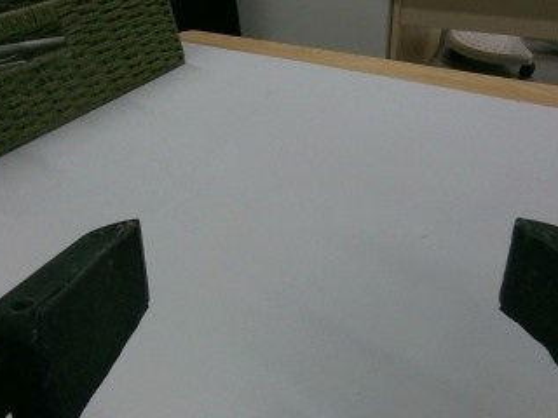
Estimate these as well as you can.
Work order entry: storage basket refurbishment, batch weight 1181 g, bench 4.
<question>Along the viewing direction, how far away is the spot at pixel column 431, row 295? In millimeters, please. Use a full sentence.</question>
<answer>Along the camera's viewing axis, the spot at pixel column 431, row 295 is 223 millimetres out.</answer>
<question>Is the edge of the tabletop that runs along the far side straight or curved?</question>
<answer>Straight</answer>
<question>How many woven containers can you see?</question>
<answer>One</answer>
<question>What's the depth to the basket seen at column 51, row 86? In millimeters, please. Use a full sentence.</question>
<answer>The distance from the camera to the basket seen at column 51, row 86 is 420 millimetres.</answer>
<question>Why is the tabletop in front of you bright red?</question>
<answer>It isn't red; it's white or pale grey.</answer>
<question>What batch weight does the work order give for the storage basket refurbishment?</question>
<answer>1181 g</answer>
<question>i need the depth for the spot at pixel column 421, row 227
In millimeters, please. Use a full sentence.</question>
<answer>In camera coordinates, the spot at pixel column 421, row 227 has a depth of 265 millimetres.</answer>
